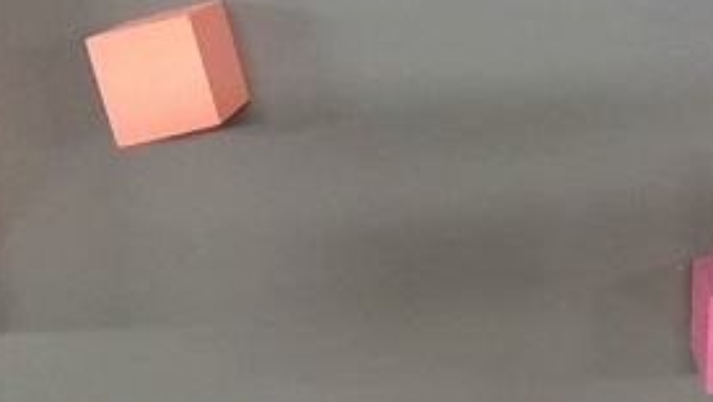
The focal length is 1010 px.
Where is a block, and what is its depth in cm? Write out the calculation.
Position in the image: (167, 68)
Edge pixels: (102, 93), (237, 55)
Span in the image = sqrt((237 - 102)**2 + (93 - 55)**2) = 140 px
Real span ~ 7.6 cm
Depth = focal length * real span / span in the image = 1010 * 7.6 / 140 = 54.8 cm
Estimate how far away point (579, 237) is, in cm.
60.9
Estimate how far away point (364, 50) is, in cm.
59.1
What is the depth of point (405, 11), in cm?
58.5
